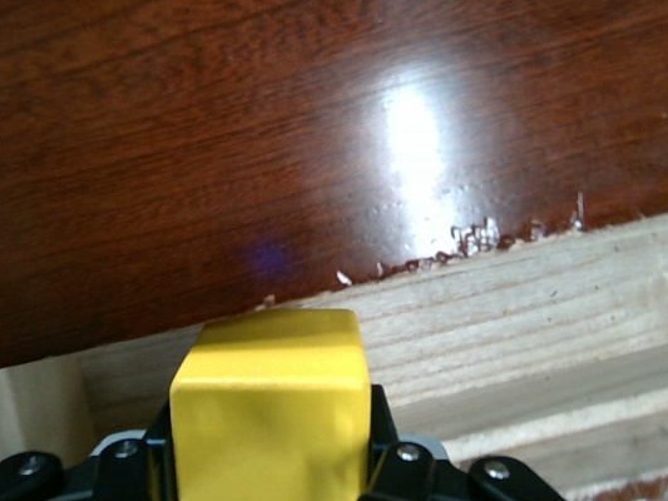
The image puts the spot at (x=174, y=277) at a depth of 12.8 cm.
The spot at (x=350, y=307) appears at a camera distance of 21.8 cm.
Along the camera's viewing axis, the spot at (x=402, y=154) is 13.2 cm out.
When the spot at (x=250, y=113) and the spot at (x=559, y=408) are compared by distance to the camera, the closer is the spot at (x=250, y=113).
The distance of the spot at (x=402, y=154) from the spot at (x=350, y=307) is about 10.0 cm.
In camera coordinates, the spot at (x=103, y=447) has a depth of 11.8 cm.
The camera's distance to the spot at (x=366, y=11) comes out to 13.0 cm.
